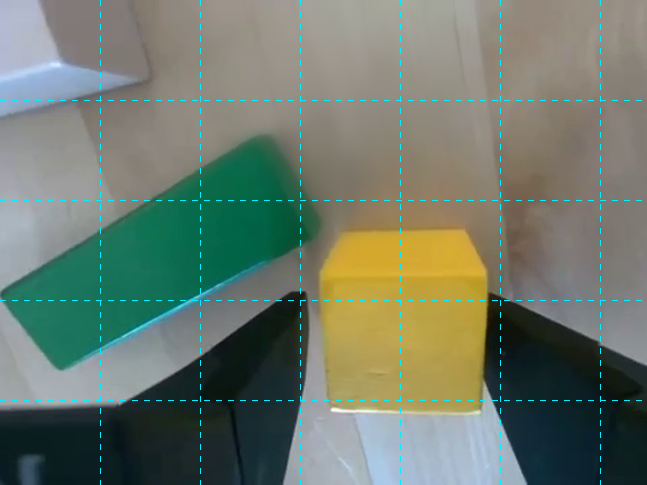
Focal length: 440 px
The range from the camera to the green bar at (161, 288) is 10.1 centimetres.
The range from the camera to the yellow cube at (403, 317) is 7.8 centimetres.
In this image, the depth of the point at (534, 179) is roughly 9.6 centimetres.
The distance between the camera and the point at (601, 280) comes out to 10.0 centimetres.
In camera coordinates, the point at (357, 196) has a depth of 10.4 centimetres.
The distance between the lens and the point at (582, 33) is 8.7 centimetres.
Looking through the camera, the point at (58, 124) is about 11.2 centimetres away.
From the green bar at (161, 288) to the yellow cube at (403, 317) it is 5.6 centimetres.
